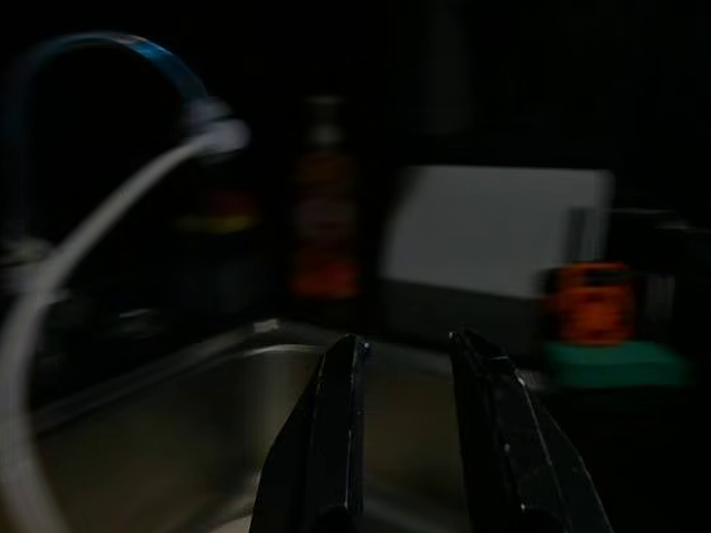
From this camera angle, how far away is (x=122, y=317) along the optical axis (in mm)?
592

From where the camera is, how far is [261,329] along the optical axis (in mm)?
684

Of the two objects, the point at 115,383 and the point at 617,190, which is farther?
the point at 617,190

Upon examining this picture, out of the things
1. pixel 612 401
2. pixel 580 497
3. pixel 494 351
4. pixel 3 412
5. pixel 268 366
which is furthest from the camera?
pixel 268 366

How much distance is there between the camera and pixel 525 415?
77 millimetres

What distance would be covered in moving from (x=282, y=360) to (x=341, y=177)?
0.853 feet

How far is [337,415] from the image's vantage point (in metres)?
0.08

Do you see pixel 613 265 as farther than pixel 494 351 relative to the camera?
Yes

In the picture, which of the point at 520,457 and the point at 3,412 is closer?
the point at 520,457

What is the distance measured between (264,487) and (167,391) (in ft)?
1.69

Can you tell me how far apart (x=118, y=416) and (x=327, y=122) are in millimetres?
446

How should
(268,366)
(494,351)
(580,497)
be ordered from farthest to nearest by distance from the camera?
(268,366), (494,351), (580,497)

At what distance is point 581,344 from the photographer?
1.740ft

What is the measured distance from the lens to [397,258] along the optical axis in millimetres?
879

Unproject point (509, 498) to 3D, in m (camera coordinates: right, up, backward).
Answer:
(0.020, -0.030, -0.066)

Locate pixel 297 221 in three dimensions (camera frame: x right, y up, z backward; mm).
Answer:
(-80, 63, -730)

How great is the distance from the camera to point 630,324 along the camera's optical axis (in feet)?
1.76

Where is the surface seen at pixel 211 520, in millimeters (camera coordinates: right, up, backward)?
(-167, -295, -598)

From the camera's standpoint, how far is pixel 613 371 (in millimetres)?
486

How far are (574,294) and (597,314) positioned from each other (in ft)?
0.10

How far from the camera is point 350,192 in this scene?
2.398ft

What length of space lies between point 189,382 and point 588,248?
22.27 inches
